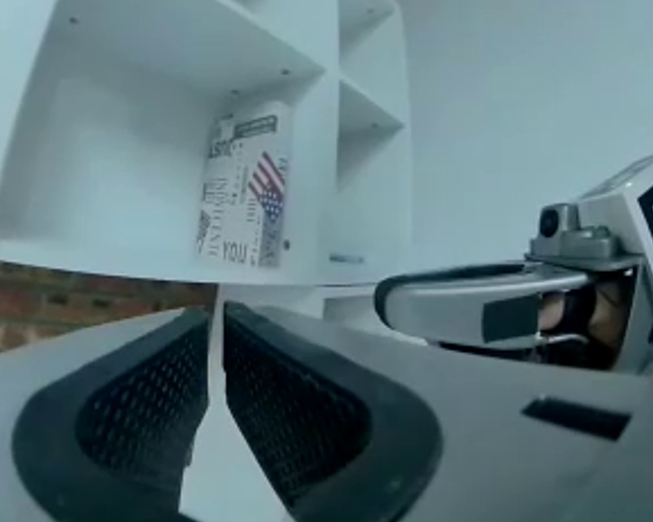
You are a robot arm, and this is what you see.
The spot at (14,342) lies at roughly 16.2 in from the camera.
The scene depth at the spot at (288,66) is 18.5 in.
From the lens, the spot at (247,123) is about 20.3 in away.
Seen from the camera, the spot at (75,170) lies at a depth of 15.6 in.
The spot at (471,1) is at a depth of 36.4 in.
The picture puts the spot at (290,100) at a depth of 20.0 in.
